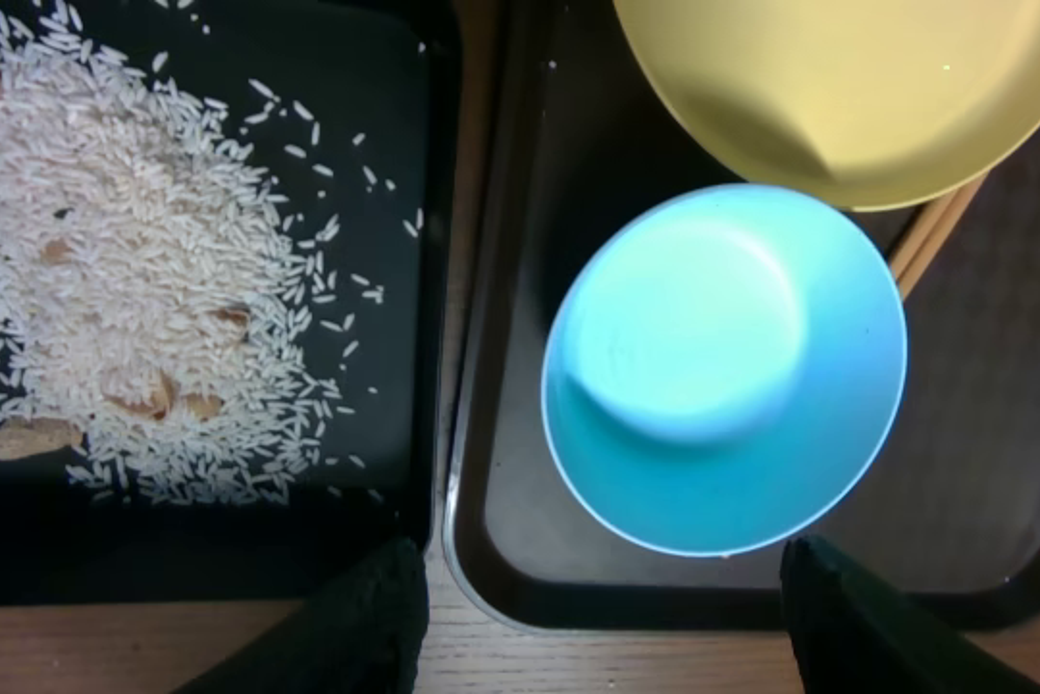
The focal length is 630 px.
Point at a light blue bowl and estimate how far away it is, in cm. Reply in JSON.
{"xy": [725, 357], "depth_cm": 23.9}
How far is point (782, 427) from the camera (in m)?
0.24
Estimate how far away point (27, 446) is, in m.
0.20
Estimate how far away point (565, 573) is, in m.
0.26
